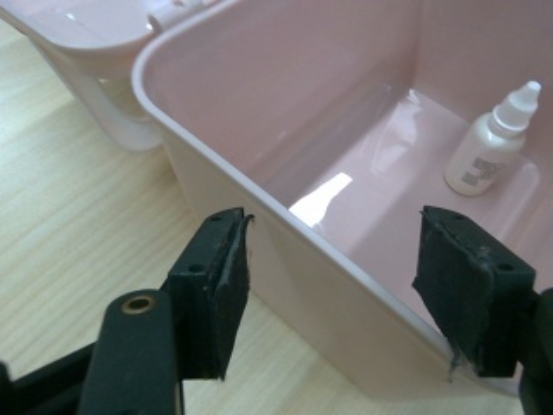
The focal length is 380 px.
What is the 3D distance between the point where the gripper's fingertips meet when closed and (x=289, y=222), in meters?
0.03

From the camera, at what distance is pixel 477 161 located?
0.720 feet

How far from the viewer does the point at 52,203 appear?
245mm

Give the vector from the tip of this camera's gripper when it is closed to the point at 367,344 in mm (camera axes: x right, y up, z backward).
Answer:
(9, -35, -1)

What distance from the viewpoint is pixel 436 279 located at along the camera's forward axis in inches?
3.32

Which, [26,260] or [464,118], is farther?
[464,118]

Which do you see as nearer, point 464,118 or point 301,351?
point 301,351

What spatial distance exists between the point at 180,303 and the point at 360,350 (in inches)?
3.17

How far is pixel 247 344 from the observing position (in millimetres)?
200

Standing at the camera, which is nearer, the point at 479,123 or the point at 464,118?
the point at 479,123

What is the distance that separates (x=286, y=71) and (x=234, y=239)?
136mm

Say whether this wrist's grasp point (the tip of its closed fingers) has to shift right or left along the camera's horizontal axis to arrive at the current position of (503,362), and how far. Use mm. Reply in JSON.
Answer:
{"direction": "right", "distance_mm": 25}

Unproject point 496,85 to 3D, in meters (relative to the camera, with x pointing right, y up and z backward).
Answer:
(0.152, 0.084, -0.247)

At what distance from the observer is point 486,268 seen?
0.220ft

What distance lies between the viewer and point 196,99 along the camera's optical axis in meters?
0.16

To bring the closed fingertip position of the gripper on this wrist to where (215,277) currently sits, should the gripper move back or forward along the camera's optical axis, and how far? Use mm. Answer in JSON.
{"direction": "back", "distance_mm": 39}

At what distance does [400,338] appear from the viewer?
84 mm

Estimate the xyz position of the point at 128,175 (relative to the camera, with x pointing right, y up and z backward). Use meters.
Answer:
(-0.098, 0.021, -0.255)

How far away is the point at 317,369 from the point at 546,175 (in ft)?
0.68

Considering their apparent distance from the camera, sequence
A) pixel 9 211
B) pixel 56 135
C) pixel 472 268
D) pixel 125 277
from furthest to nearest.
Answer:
pixel 56 135, pixel 9 211, pixel 125 277, pixel 472 268

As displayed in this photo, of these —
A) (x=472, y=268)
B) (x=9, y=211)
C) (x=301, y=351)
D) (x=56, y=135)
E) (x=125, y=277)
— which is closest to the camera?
(x=472, y=268)

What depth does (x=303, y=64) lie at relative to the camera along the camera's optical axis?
0.675 feet

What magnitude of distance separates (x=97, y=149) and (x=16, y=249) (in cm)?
8.1

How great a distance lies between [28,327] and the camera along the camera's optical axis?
0.21 m

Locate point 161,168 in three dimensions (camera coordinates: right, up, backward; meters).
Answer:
(-0.077, 0.026, -0.258)

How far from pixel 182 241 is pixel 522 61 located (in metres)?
0.24

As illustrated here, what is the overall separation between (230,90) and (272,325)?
0.12 m
